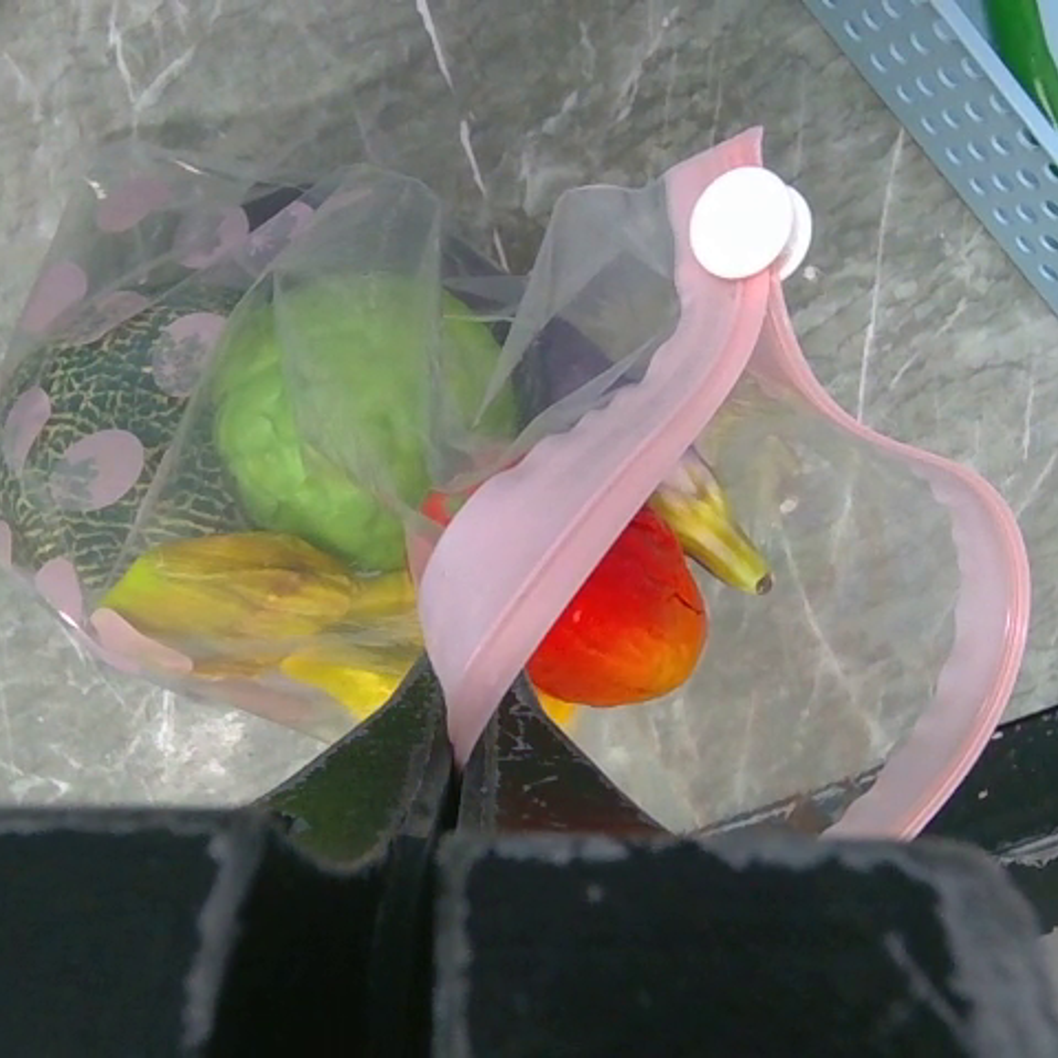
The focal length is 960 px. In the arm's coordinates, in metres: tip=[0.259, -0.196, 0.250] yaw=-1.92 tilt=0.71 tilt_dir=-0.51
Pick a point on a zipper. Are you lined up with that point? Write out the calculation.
Zipper: pixel (556, 508)
Going straight down, the gripper lands at: (424, 465)
Gap right in the image ≈ 0.007 m
Gap up in the image ≈ 0.026 m (as if seen from straight overhead; perspective puts the point's pixel below the landing spot)
Image right, in the arm's axes = (cos(yaw), sin(yaw)) = (cos(-1.92), sin(-1.92)) = (-0.342, -0.940)
Image up, in the arm's axes = (-sin(yaw), cos(yaw)) = (0.940, -0.342)
Move = gap right × image right + gap up × image up = 0.007 × (-0.342, -0.940) + 0.026 × (0.940, -0.342) = (0.022, -0.015) m
New position = tip + move = (0.259, -0.196) + (0.022, -0.015) = (0.281, -0.211) m
Length of the move = √(0.022² + (-0.015)²) = 0.027 m
Lined up (within 0.02 m)? 0.027 ≥ 0.02, so no
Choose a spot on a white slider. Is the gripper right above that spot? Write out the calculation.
White slider: pixel (748, 223)
Going straight down, the gripper lands at: (424, 465)
Gap right in the image ≈ 0.037 m
Gap up in the image ≈ 0.063 m
Image right, in the arm's axes = (cos(yaw), sin(yaw)) = (cos(-1.92), sin(-1.92)) = (-0.342, -0.940)
Image up, in the arm's axes = (-sin(yaw), cos(yaw)) = (0.940, -0.342)
Move = gap right × image right + gap up × image up = 0.037 × (-0.342, -0.940) + 0.063 × (0.940, -0.342) = (0.047, -0.056) m
New position = tip + move = (0.259, -0.196) + (0.047, -0.056) = (0.306, -0.252) m
Length of the move = √(0.047² + (-0.056)²) = 0.073 m
Lined up (within 0.02 m)? 0.073 ≥ 0.02, so no
